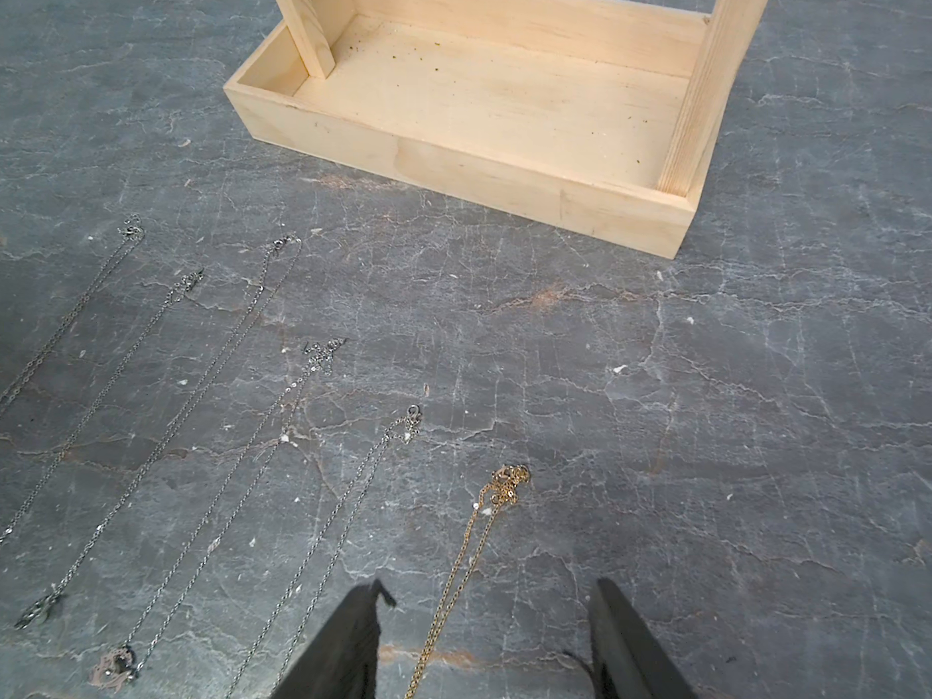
Given the gripper's current pointing direction, how far ahead of the fingertips is the post near (737,33) (centimeters)? Answer: Approximately 14.8cm.
Given the gripper's current pointing direction, how far ahead of the fingertips is the jewelry display stand near (538,102) (centimeters)? Answer: Approximately 29.9cm.
Lateral offset, tool tip to the post near (737,33) (centimeters)? Answer: 9.8cm to the right.
In the gripper's frame, where vertically is the jewelry display stand near (538,102) compared with the gripper's line of pointing (centimeters)? Answer: 10.4cm up.
Estimate how far the jewelry display stand near (538,102) sits to the left or right of the gripper tips. In centimeters, please. Answer: 3.7cm to the right.
